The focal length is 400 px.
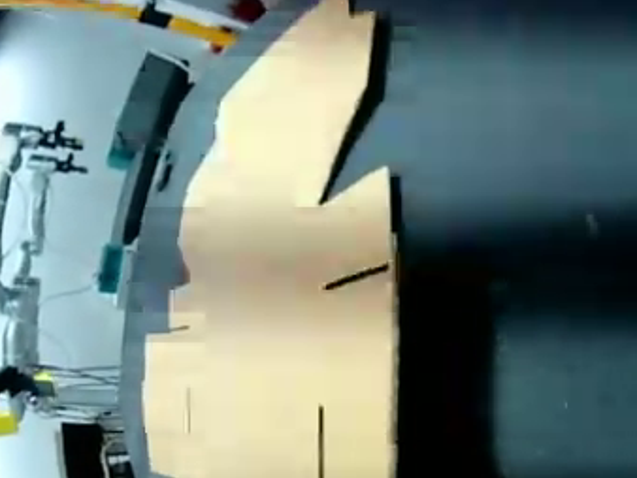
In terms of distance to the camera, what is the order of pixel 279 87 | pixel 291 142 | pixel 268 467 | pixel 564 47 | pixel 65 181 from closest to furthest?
pixel 564 47
pixel 268 467
pixel 291 142
pixel 279 87
pixel 65 181

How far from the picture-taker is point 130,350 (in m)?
0.62

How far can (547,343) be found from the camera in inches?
3.27

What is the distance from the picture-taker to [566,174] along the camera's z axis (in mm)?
91

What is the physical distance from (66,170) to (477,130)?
7.406 ft

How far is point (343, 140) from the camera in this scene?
0.18 metres

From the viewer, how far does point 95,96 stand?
2.67 meters

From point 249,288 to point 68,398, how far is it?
74.77 inches

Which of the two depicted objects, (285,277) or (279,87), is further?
(279,87)

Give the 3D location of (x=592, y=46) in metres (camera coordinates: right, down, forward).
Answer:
(0.078, -0.068, 0.091)

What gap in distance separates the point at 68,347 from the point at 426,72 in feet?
10.60

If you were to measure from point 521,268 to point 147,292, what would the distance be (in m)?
0.54

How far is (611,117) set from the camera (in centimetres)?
8.3

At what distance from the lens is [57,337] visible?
2516 millimetres

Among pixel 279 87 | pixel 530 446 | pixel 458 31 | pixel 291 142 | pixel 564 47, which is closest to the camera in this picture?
pixel 530 446

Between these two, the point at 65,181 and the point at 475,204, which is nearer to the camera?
the point at 475,204

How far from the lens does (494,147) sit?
0.373 feet

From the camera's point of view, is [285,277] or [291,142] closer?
[285,277]

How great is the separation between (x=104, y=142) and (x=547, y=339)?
3287mm

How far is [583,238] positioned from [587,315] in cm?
2.0

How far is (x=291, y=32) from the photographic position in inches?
11.38

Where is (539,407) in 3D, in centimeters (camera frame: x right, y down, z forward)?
(5.4, 3.9, 7.9)

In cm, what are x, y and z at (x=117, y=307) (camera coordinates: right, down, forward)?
(-150.3, 41.1, 264.5)
